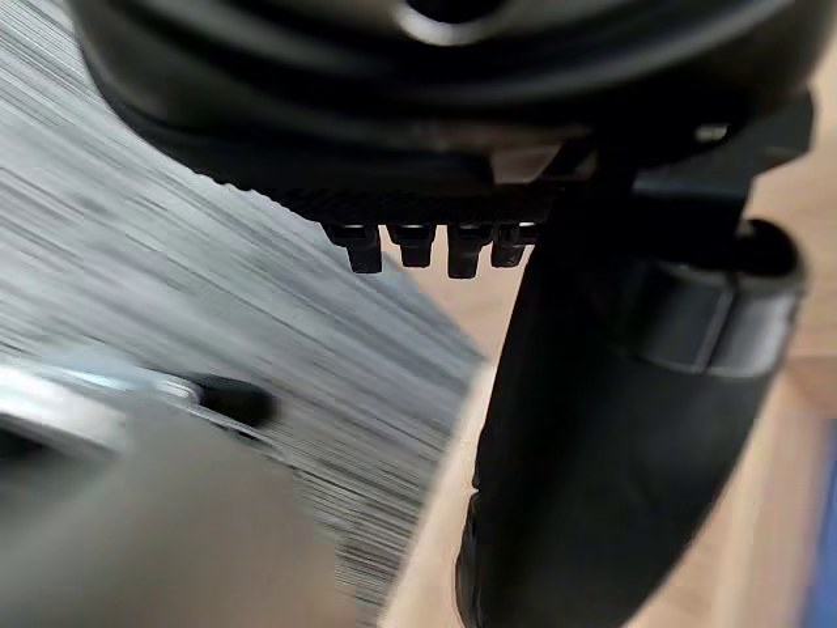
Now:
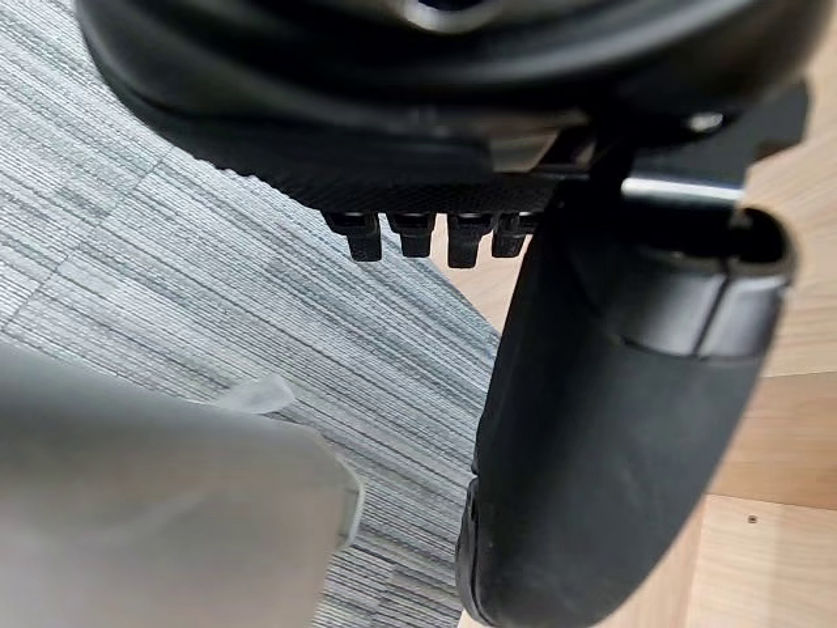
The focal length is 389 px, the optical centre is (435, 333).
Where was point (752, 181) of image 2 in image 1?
hidden
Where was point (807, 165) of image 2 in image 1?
hidden
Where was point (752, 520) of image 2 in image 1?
hidden
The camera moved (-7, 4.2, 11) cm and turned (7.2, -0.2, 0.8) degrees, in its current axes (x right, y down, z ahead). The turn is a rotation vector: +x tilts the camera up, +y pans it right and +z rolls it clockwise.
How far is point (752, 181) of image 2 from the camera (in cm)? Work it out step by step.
In image 1: hidden, so can't triangulate
Estimated depth ≈ 26.4 cm
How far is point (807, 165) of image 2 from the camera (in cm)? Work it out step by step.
In image 1: hidden, so can't triangulate
Estimated depth ≈ 24.0 cm
